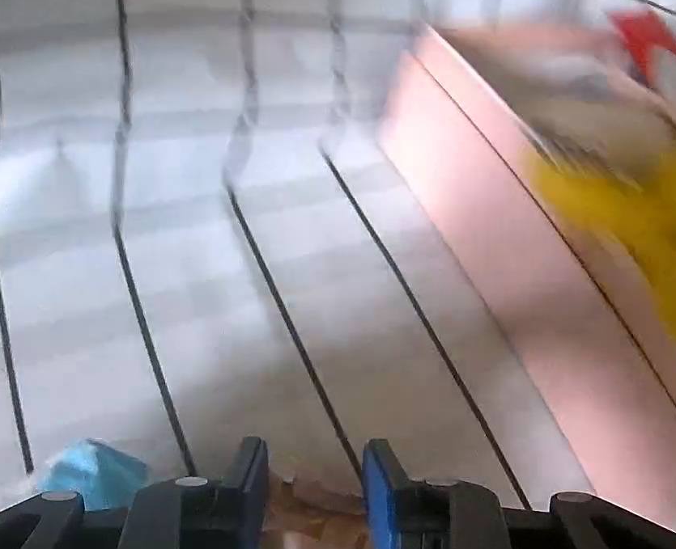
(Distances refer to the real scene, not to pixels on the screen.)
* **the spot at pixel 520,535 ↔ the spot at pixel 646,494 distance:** 11.2cm
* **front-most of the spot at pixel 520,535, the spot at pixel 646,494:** The spot at pixel 520,535
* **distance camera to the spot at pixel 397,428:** 18.9cm
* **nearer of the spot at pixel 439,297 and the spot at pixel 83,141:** The spot at pixel 83,141
